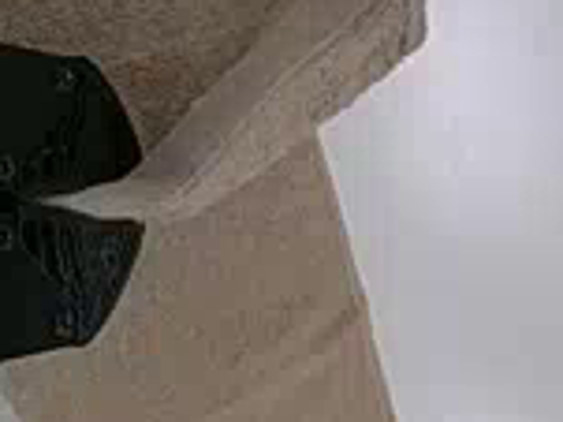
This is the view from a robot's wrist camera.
**Is the towel at x=277, y=84 nearer to the point the photo was taken from than the point at x=61, y=397?**
yes

**Which is nearest the camera out of the point at x=479, y=397 and the point at x=311, y=69?**
the point at x=311, y=69

**Using depth, how far is the towel at x=277, y=84 from the point at x=61, y=397, in inches?**
6.5 inches

**Find the depth of the point at x=251, y=330. (Unit: inches)**
15.7 inches

